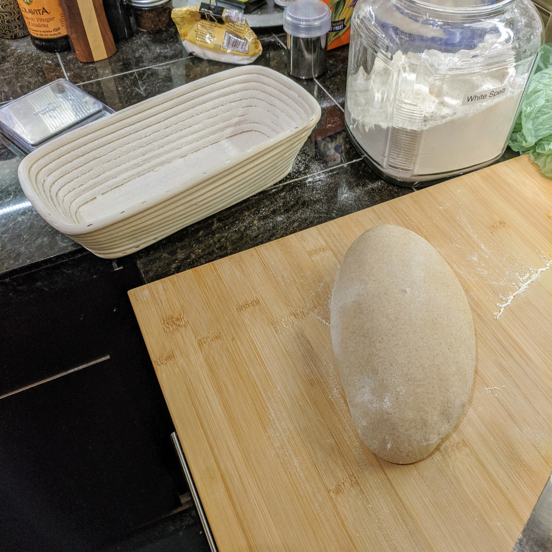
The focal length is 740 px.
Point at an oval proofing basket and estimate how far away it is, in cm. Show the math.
Pixel: (169, 159)
Opposite edges: (36, 209), (317, 104)
Span in pixels = √((317 − 36)² + (209 − 104)²) = 300 px
Physical span ≈ 34.1 cm
Depth = focal length × physical span ÷ span in pixels = 740 × 34.1 ÷ 300 = 84.1 cm
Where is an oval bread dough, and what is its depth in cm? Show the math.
Pixel: (401, 342)
Opposite edges: (388, 225), (414, 461)
Span in pixels = √((414 − 388)² + (461 − 225)²) = 237 px
Physical span ≈ 21.3 cm
Depth = focal length × physical span ÷ span in pixels = 740 × 21.3 ÷ 237 = 66.5 cm
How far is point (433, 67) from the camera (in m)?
0.754
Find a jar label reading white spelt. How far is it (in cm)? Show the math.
Pixel: (485, 95)
Opposite edges: (462, 101), (509, 88)
Span in pixels = √((509 − 462)² + (101 − 88)²) = 49 px
Physical span ≈ 5.1 cm
Depth = focal length × physical span ÷ span in pixels = 740 × 5.1 ÷ 49 = 77.0 cm
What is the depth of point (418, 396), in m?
0.639
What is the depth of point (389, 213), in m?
0.817
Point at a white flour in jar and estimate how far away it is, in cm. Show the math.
Pixel: (434, 110)
Opposite edges: (347, 120), (518, 100)
Span in pixels = √((518 − 347)² + (120 − 100)²) = 172 px
Physical span ≈ 18.4 cm
Depth = focal length × physical span ÷ span in pixels = 740 × 18.4 ÷ 172 = 79.2 cm
